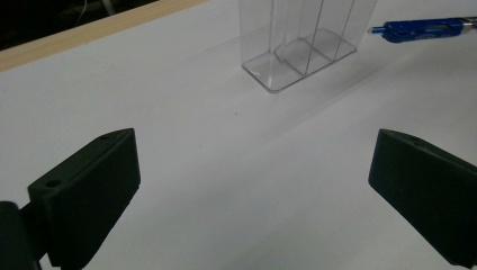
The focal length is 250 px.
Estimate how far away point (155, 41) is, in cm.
31.3
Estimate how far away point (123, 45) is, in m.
0.311
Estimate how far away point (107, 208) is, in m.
0.071
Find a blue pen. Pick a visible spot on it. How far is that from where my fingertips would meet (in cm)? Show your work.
Where the fingertips would meet: at (260, 139), depth ~ 11.2 cm
Blue pen: at (403, 30), depth ~ 17.6 cm
Forward = object depth - fingertip depth = 17.6 - 11.2 = 6.4 cm
Right of the fingertips ~ 10.9 cm
Down from the fingertips ~ -7.8 cm
Distance = sqrt(forward**2 + right**2 + down**2) = sqrt(6.4**2 + 10.9**2 + (-7.8)**2) = 14.9 cm
